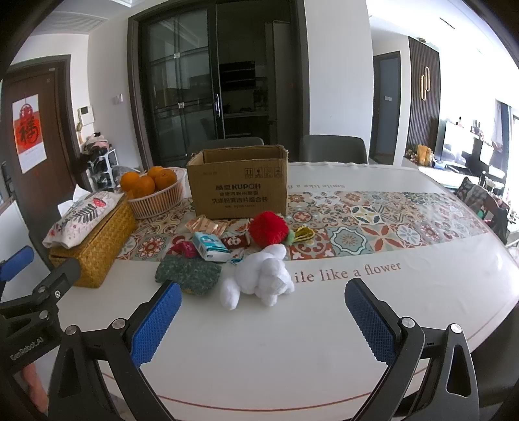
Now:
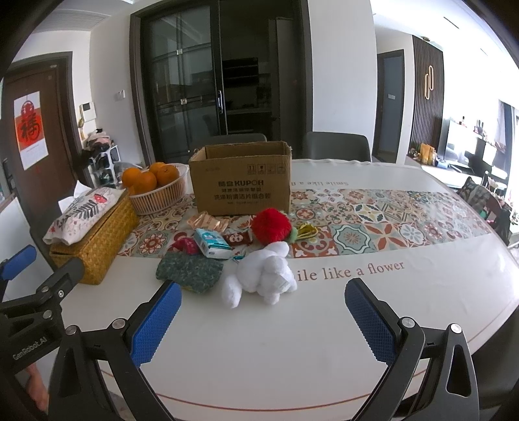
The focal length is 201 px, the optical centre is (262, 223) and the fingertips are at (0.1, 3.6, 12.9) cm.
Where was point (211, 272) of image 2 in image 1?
[210, 275]
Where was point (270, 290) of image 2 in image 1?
[268, 292]
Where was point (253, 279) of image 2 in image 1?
[251, 281]
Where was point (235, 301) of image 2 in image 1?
[233, 303]
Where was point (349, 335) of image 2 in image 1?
[349, 336]
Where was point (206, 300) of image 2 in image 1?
[204, 302]
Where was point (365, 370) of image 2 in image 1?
[360, 368]
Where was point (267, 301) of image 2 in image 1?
[265, 303]
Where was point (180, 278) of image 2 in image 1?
[179, 281]
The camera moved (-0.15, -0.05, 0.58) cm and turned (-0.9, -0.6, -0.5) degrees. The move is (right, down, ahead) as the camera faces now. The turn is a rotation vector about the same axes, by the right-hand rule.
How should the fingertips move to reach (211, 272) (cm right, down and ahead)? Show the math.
In image 1: (210, 275)
Lens distortion: small
Without the rotation = (210, 275) rotated by (0.9, 0.6, 0.5) degrees = (212, 271)
Parallax in x = 212 - 211 = 1 px, too small to triangulate
Estimated depth ~ 32.4 cm
Right of the camera ~ -8.6 cm
Down from the camera ~ 8.4 cm
Offset = (right, down, depth) - fingertips = (-8.6, 8.4, 32.4) - (0.1, 3.6, 12.9) = (-8.7, 4.8, 19.5) cm
Between the fingers? no
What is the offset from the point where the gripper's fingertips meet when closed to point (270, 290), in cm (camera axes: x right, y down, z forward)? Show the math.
In image 1: (268, 292)
Lens distortion: small
Without the rotation = (268, 292) rotated by (0.9, 0.6, 0.5) degrees = (269, 289)
Parallax in x = 269 - 270 = -1 px, too small to triangulate
Estimated depth ~ 28.0 cm
Right of the camera ~ 1.1 cm
Down from the camera ~ 9.9 cm
Offset = (right, down, depth) - fingertips = (1.1, 9.9, 28.0) - (0.1, 3.6, 12.9) = (1.0, 6.3, 15.1) cm
Between the fingers? no
